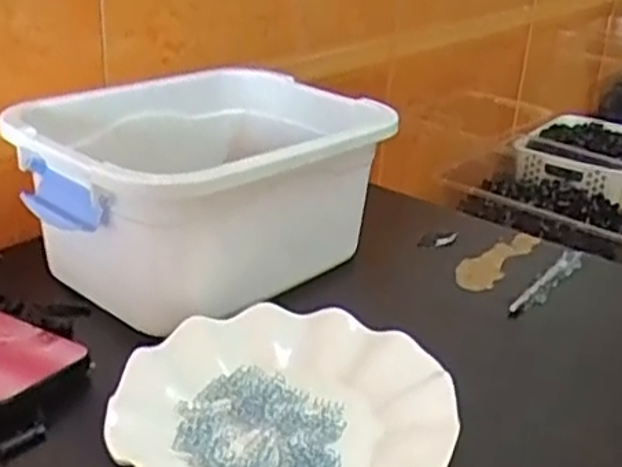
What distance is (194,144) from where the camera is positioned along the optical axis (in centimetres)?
65.4

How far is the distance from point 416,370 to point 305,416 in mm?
74

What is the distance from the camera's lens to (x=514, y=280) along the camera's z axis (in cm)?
61.3

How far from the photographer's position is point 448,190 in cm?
105.2

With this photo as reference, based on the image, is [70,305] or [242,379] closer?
[242,379]

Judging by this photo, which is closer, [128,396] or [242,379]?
[128,396]

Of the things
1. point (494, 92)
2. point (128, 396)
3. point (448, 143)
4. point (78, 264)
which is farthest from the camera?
point (494, 92)

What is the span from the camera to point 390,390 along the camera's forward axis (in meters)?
0.47

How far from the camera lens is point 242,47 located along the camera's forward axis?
1.10 m

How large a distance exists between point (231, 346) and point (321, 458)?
0.11m

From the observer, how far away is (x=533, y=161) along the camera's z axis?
4.107 feet

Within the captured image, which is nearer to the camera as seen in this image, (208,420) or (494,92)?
(208,420)

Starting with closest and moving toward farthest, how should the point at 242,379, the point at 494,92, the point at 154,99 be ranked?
1. the point at 242,379
2. the point at 154,99
3. the point at 494,92

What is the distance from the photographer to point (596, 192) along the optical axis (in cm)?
117.7

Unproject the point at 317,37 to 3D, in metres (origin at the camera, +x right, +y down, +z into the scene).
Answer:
(0.009, -0.254, 1.031)

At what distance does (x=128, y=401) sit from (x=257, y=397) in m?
0.07

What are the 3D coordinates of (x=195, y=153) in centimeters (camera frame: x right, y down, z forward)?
(-9.4, -6.6, 65.4)

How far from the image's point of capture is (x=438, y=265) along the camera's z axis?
63.9cm

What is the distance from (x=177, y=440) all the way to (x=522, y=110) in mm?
1221

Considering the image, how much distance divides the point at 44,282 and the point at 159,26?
0.803 feet

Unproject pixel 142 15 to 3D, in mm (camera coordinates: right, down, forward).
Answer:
(-140, -181, 666)

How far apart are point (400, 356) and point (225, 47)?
2.381ft

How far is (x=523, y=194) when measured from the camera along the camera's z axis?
1111mm
